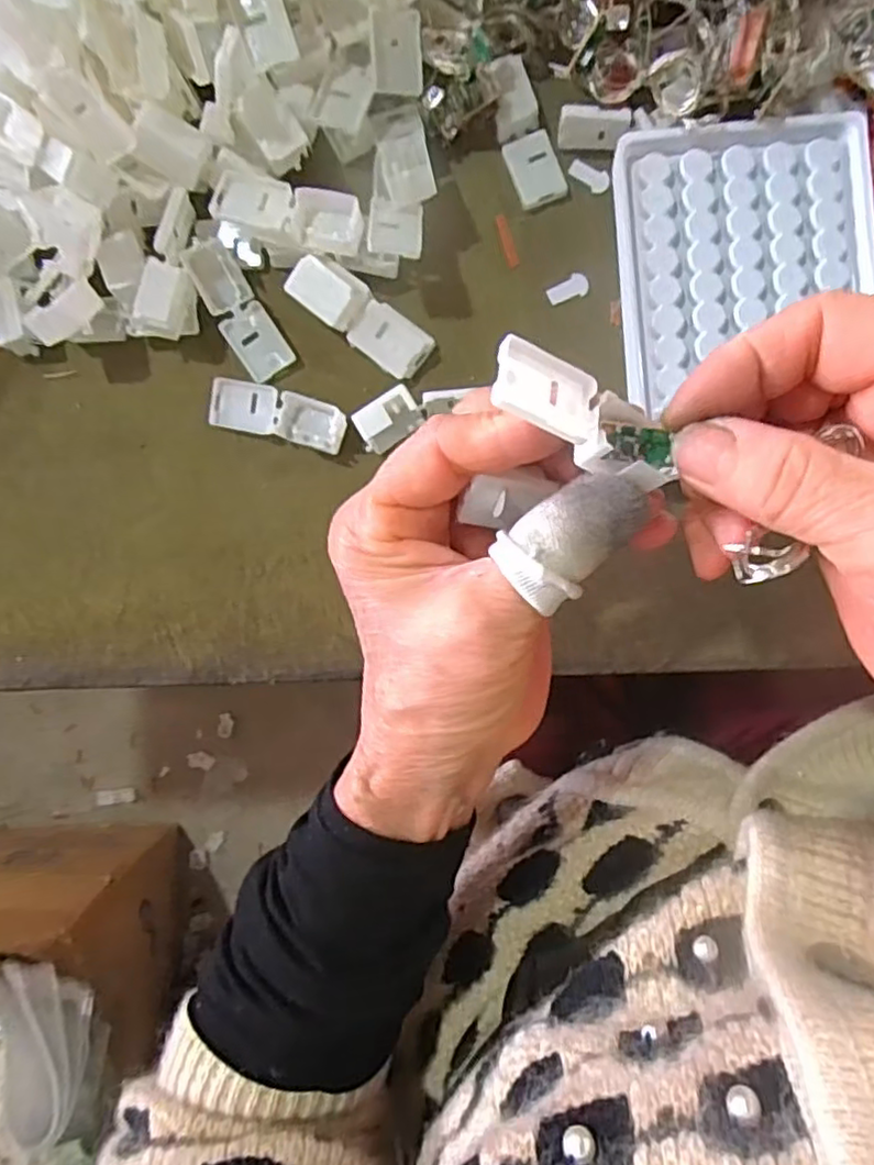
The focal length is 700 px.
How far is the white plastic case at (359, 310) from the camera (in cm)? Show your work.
Edge pixels: (296, 265), (422, 366)
Actual size ≈ 6.4 cm
Size in pixels = √((422 - 296)² + (366 - 265)²) = 161 px
Depth = focal length × actual size / size in pixels = 700 × 6.4 / 161 = 27.8 cm
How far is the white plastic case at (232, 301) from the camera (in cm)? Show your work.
Edge pixels: (192, 243), (279, 376)
Actual size ≈ 6.5 cm
Size in pixels = √((279 - 192)² + (376 - 243)²) = 159 px
Depth = focal length × actual size / size in pixels = 700 × 6.5 / 159 = 28.6 cm
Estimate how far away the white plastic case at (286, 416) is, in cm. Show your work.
Edge pixels: (210, 397), (347, 431)
Actual size ≈ 5.7 cm
Size in pixels = √((347 - 210)² + (431 - 397)²) = 141 px
Depth = focal length × actual size / size in pixels = 700 × 5.7 / 141 = 28.3 cm
